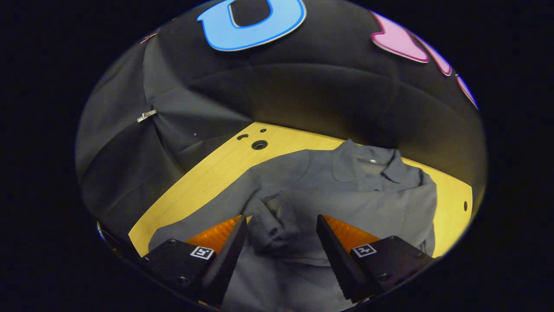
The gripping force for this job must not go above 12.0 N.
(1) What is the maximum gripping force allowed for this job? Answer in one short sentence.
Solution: The gripping force must not go above 12.0 N.
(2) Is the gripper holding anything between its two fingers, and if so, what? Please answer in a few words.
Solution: Nothing firmly gripped that I can see
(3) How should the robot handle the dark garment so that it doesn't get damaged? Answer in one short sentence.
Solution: Pinch the fabric gently and lift it slowly so it doesn't stretch or snag.
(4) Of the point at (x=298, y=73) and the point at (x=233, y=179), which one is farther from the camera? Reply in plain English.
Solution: The point at (x=233, y=179) is the more distant one.
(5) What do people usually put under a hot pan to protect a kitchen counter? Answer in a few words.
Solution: A trivet or heatproof mat
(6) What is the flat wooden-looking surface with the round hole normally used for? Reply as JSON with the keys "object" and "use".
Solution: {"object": "table", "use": "supporting things while people work on them"}
